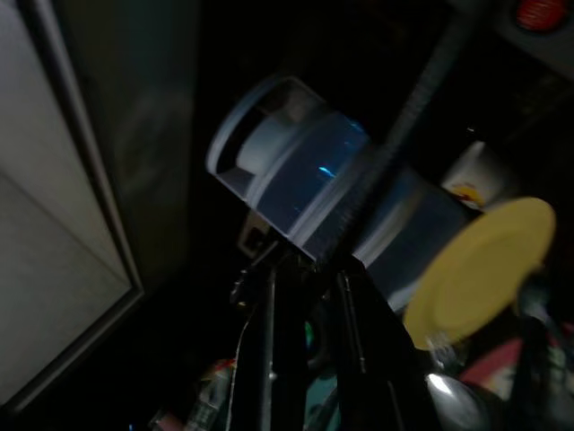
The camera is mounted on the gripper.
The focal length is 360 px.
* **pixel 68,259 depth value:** 41 in.
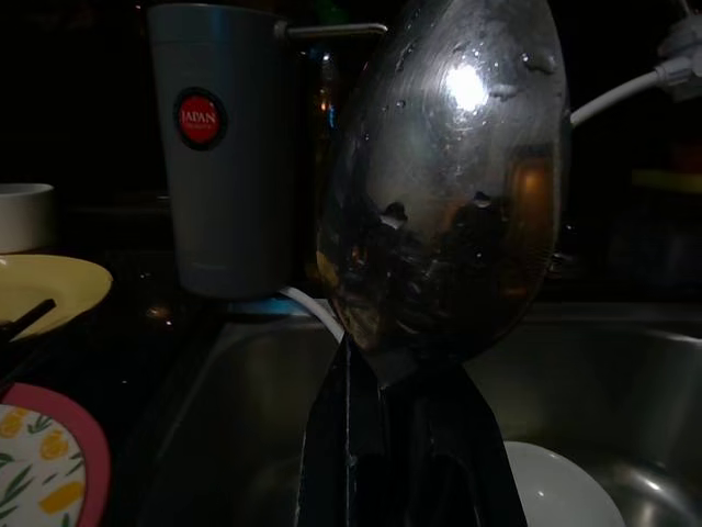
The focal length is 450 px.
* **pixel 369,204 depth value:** 3 in.
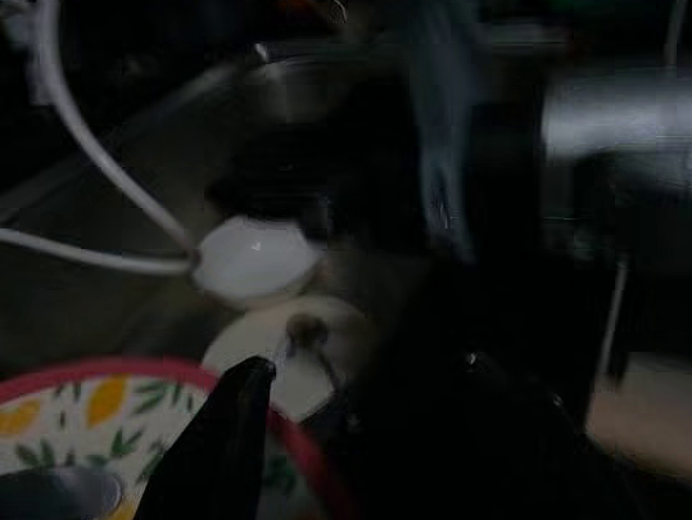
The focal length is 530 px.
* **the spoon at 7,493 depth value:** 6 in.
